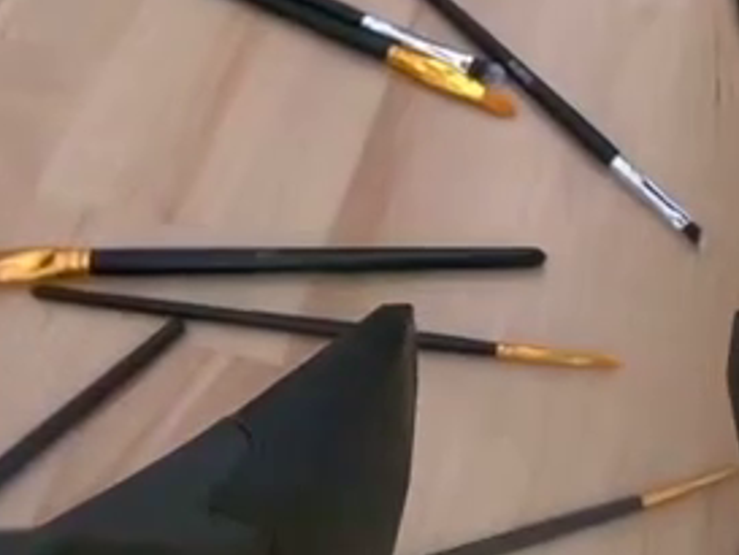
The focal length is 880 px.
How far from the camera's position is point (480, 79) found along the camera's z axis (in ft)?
0.934

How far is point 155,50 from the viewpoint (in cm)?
30.4

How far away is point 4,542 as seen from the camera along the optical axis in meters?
0.038

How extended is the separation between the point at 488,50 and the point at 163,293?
0.424 ft

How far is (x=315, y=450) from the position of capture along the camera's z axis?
70mm

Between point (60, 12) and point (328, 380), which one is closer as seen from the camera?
point (328, 380)

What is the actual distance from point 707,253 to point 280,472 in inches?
8.38

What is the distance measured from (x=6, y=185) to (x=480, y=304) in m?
0.149

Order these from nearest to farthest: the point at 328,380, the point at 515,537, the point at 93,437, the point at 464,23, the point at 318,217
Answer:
the point at 328,380 < the point at 515,537 < the point at 93,437 < the point at 318,217 < the point at 464,23

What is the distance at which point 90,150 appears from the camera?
0.288 metres

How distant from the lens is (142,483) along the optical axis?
67 mm

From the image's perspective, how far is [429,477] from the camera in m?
0.231

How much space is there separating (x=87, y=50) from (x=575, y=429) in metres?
0.203

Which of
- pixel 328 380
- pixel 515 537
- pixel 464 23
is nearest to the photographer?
pixel 328 380

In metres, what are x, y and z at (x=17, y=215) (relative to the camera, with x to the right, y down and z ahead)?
(-0.103, -0.019, 0.280)

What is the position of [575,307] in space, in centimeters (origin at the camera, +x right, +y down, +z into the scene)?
(6.0, 0.9, 24.7)

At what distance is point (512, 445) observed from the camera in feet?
0.761

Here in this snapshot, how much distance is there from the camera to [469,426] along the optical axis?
23.5 centimetres

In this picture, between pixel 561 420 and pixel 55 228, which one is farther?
pixel 55 228

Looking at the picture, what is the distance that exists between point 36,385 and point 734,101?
0.227 m

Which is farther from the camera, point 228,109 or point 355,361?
point 228,109

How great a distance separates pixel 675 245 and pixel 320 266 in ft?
0.344

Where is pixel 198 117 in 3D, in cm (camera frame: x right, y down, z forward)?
(-5.3, -5.1, 29.0)
